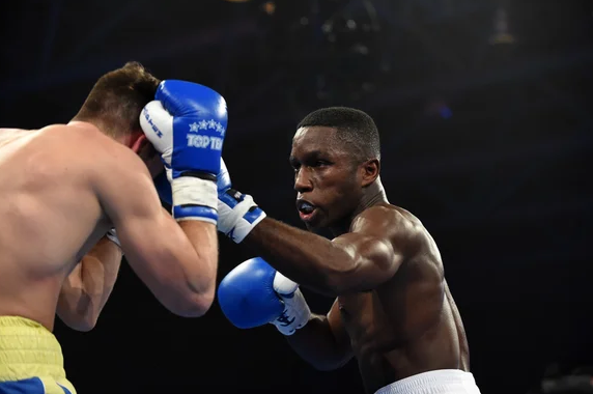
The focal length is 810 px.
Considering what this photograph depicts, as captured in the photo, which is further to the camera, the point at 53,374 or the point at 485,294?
the point at 485,294

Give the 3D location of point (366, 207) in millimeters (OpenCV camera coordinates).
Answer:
(242, 38, 2812)

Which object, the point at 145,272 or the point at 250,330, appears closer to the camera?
the point at 145,272

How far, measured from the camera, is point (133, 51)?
7.64 m

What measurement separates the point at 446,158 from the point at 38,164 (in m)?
7.96

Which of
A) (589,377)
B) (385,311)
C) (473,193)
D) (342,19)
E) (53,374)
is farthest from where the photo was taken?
(473,193)

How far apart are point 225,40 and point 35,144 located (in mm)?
5712

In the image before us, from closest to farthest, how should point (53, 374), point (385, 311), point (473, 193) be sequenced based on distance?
point (53, 374), point (385, 311), point (473, 193)

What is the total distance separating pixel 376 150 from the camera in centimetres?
290

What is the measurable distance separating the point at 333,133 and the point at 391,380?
0.84m

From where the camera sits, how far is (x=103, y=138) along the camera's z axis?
7.10ft

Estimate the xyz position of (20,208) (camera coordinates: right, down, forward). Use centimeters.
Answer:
(-68, 3, 201)

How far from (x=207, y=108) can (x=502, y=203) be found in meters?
8.32

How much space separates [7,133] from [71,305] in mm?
603

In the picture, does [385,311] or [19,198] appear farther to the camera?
[385,311]

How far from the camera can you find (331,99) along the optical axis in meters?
6.70

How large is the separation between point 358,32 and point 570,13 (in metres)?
2.34

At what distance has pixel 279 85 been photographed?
26.7 ft

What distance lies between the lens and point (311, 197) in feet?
9.07

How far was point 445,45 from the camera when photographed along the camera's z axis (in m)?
7.85

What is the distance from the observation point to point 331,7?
6332mm

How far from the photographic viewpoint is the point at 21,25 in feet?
23.7

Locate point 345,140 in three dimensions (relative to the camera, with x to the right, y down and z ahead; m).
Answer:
(0.17, -0.19, 2.79)
